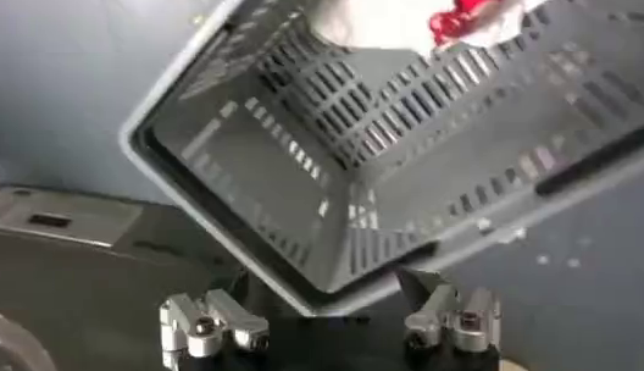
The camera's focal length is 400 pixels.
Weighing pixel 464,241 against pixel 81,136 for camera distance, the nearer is pixel 464,241.
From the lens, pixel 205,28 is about 301 mm away.
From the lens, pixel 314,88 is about 566 mm away.
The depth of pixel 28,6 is 572 mm.
